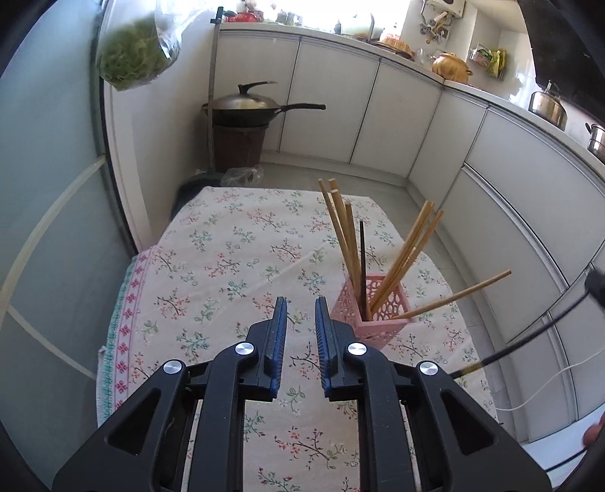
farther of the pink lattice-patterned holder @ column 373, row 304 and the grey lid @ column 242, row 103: The grey lid.
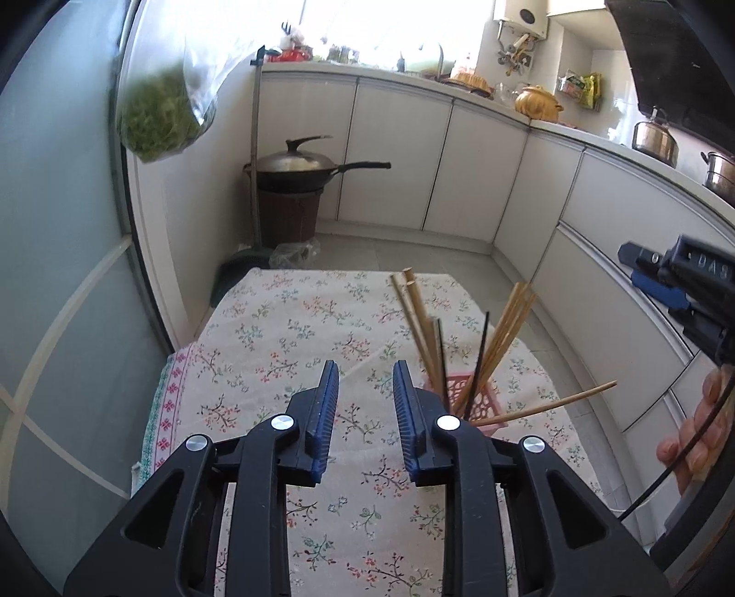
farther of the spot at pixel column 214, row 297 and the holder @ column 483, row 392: The spot at pixel column 214, row 297.
